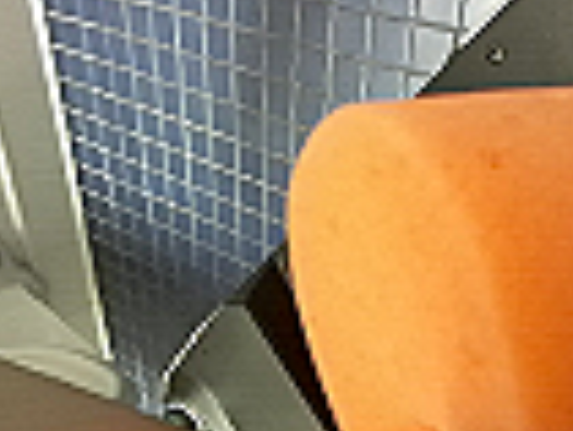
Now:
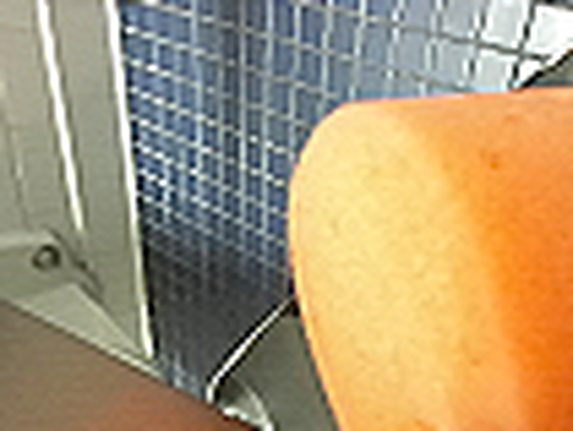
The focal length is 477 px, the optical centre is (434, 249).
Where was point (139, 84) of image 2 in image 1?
[71, 73]
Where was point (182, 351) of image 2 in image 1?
[142, 347]
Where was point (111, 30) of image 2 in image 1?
[35, 14]
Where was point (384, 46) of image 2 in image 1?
[323, 26]
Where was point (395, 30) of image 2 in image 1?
[332, 8]
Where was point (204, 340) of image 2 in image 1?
[163, 335]
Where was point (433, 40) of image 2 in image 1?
[369, 19]
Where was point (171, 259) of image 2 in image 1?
[121, 253]
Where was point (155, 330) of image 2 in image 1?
[110, 327]
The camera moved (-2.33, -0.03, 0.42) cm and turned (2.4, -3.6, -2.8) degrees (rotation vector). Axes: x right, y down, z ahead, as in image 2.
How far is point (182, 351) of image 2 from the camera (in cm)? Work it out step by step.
In image 1: (142, 347)
Lens distortion: small
Without the rotation = (142, 347) rotated by (-2.4, 3.6, 2.8) degrees = (175, 351)
Parallax in x = 175 - 182 = -7 px, too small to triangulate
Depth by eye: about 110.4 cm
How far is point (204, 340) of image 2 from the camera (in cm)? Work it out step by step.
In image 1: (163, 335)
Lens distortion: small
Without the rotation = (163, 335) rotated by (-2.4, 3.6, 2.8) degrees = (195, 340)
Parallax in x = 195 - 204 = -9 px, too small to triangulate
Depth by eye: about 103.9 cm
